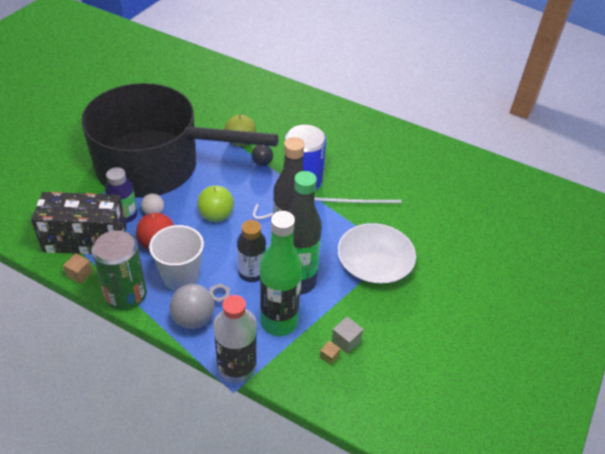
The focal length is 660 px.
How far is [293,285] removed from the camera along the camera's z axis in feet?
3.09

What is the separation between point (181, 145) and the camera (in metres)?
1.18

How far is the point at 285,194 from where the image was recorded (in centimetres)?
102.8

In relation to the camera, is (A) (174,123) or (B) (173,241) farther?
(A) (174,123)

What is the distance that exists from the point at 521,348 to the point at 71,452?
1183 mm

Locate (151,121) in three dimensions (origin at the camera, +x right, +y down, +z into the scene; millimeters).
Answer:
(-303, -212, 1326)

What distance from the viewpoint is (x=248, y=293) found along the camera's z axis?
42.44 inches

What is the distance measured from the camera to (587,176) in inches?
97.70

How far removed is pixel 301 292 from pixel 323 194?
24.2 cm

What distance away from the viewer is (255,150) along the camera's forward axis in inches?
49.79

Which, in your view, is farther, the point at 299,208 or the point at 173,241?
the point at 173,241

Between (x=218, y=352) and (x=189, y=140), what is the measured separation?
17.31 inches

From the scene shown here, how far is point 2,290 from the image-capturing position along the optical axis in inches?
78.61

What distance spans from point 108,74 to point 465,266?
0.89 meters

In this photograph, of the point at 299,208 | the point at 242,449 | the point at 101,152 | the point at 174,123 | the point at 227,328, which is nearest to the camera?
the point at 227,328

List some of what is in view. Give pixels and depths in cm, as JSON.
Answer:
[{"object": "ball", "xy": [262, 155], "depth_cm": 126.0}, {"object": "bottle", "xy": [250, 250], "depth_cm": 103.7}, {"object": "nut", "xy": [218, 290], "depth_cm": 106.9}]

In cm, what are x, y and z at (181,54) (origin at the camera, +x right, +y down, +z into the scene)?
(-28.2, -40.4, 154.5)

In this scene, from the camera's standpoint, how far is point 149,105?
1.30 meters
